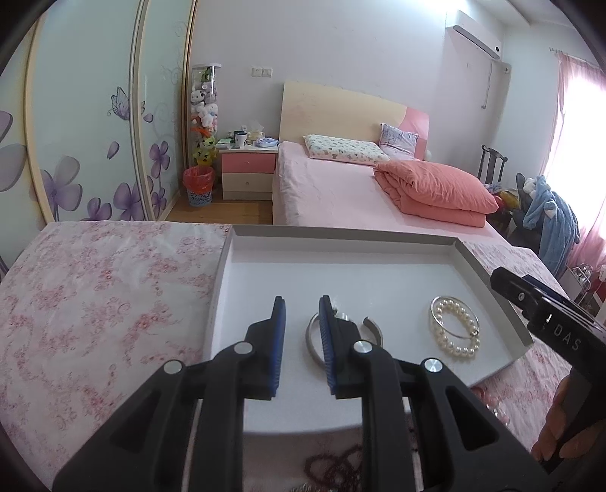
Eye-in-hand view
How far does the camera sit from point 276,138? Use a full sentence.
=> From where the picture was taken, point 276,138 is about 193.2 cm away.
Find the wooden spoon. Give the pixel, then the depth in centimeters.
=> No wooden spoon in view, so I can't say.
Give the pixel coordinates of an open silver cuff.
=> 314,338
